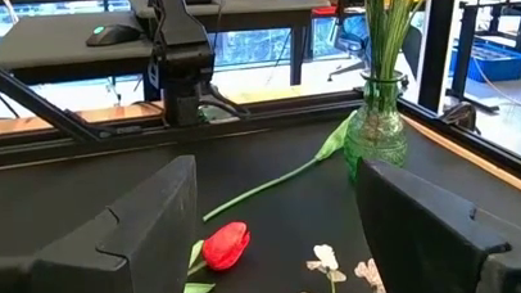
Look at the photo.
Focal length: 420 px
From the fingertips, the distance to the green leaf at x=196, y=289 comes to 0.274 m.
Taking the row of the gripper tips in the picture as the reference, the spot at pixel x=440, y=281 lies below it.
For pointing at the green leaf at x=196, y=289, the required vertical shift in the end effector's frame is down.
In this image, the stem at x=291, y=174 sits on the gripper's right.
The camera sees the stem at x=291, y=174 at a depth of 0.515 m.
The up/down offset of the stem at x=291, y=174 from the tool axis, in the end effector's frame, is 0.210 m down.
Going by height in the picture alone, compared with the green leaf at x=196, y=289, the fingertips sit higher.
